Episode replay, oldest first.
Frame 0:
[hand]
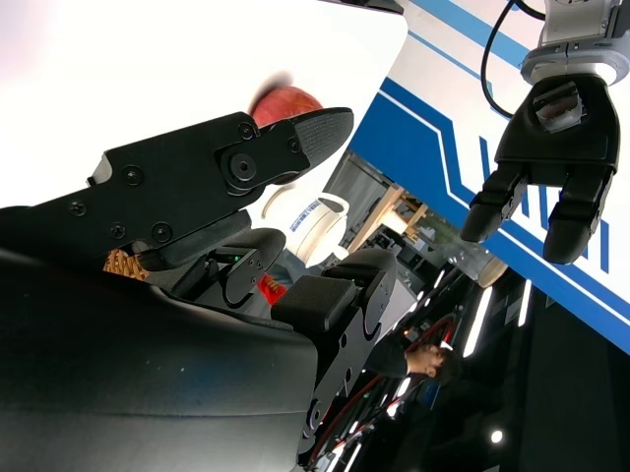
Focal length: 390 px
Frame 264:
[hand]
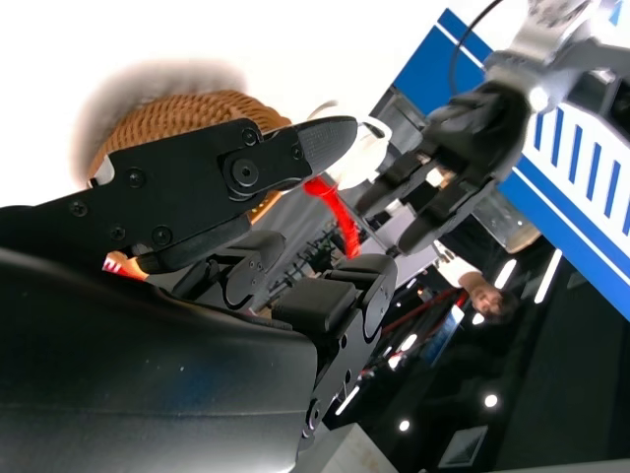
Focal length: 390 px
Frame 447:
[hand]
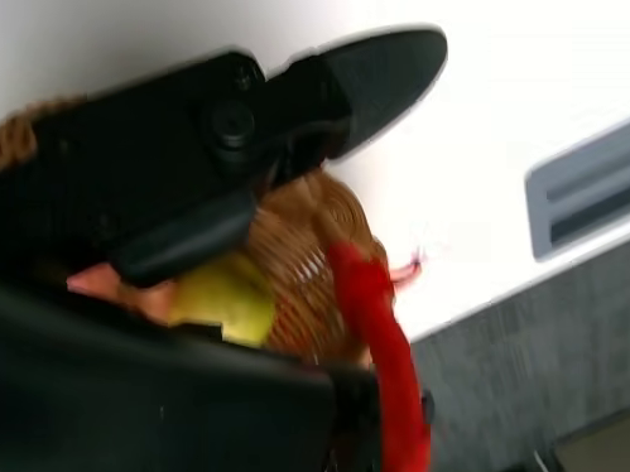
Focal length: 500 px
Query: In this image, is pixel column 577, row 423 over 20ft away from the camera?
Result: No.
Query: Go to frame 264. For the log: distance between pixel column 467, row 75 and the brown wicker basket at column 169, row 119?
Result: That's roughly 3ft.
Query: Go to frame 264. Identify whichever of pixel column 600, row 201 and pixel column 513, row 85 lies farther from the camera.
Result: Pixel column 600, row 201 is more distant.
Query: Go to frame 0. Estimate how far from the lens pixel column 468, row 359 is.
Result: About 12ft.
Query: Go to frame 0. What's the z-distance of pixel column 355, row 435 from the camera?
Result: Pixel column 355, row 435 sits about 12ft away.
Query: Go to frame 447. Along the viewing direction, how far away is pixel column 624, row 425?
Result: About 9ft.
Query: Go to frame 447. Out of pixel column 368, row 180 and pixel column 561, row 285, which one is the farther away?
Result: Pixel column 561, row 285, it's more distant.
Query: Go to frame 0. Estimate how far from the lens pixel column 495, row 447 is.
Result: Somewhere near 9ft.
